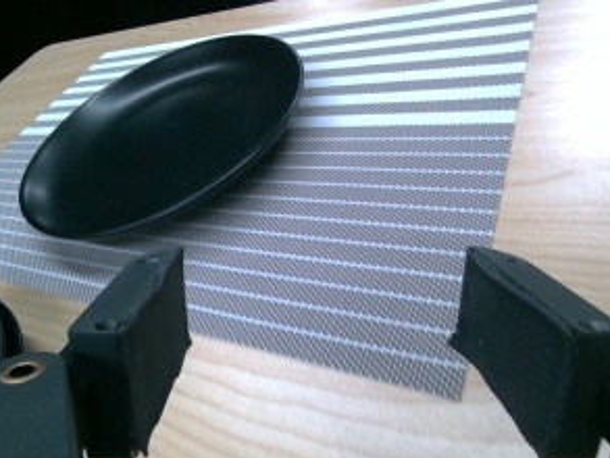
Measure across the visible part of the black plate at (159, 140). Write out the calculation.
Real span ≈ 20.1 cm
Edges: (21, 210), (300, 70)
Apparent span = √((300 − 21)² + (210 − 70)²) = 312 px
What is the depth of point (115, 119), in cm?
36.8
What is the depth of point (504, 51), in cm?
27.4
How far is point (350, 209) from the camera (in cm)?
23.3
